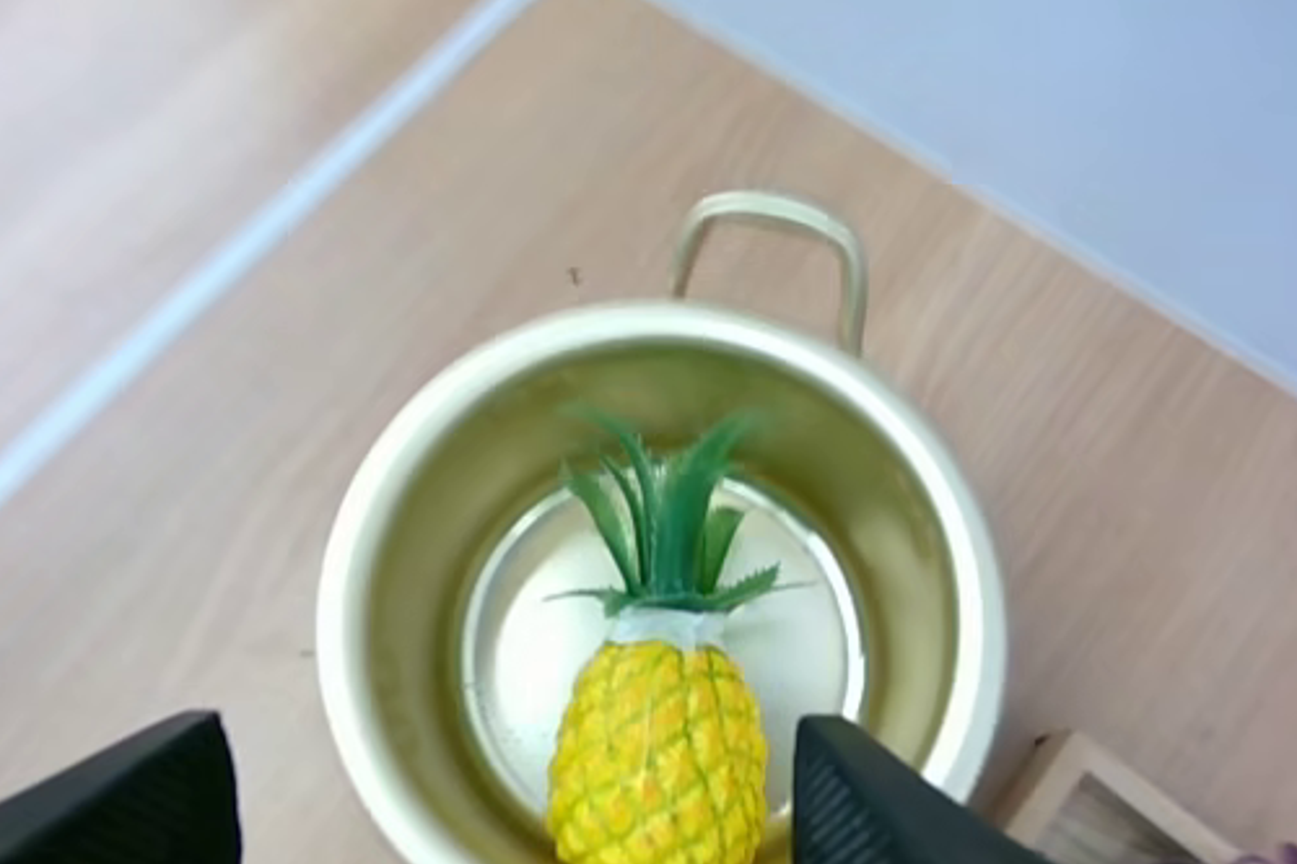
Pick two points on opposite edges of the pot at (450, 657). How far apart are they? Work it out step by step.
Actual size ≈ 16.2 cm
Edge pixels: (372, 815), (946, 451)
Size in the image = sqrt((946 - 372)^2 + (815 - 451)^2) = 680 px
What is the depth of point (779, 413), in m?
0.28
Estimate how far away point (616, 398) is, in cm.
28.5
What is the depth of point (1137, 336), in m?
0.34
